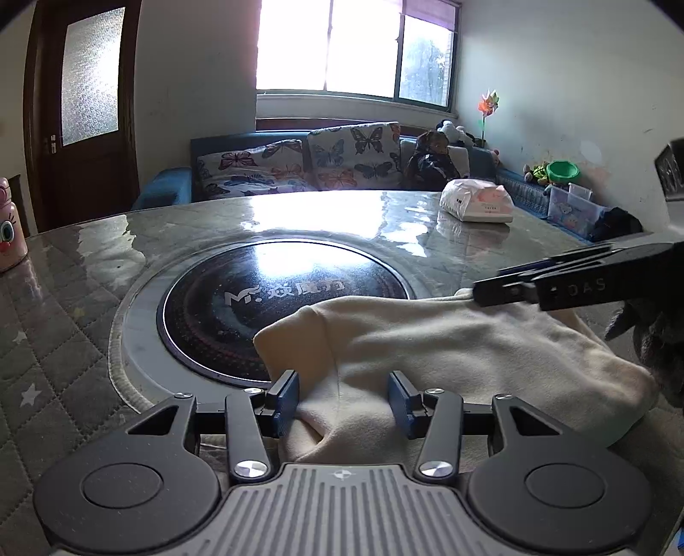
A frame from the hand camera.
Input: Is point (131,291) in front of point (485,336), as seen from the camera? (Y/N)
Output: N
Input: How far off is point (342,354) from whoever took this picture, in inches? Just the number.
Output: 6.8
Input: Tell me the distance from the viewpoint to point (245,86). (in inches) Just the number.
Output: 61.2
